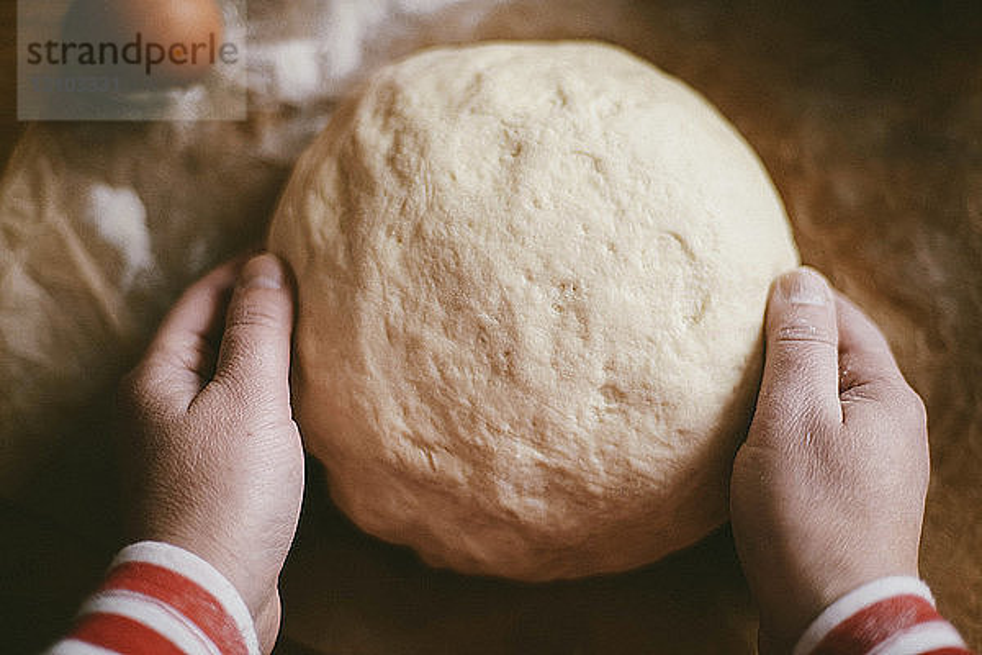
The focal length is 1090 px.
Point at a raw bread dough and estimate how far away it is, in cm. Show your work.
Location: (531, 308)
Endpoints: (521, 43), (540, 578)
Size in pixels = √((540 - 521)² + (578 - 43)²) = 535 px
Actual size ≈ 22.5 cm
Depth = focal length · actual size / size in pixels = 1090 · 22.5 / 535 = 45.8 cm
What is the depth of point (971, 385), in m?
0.54
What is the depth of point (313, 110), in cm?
57.3
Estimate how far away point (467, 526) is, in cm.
47.2
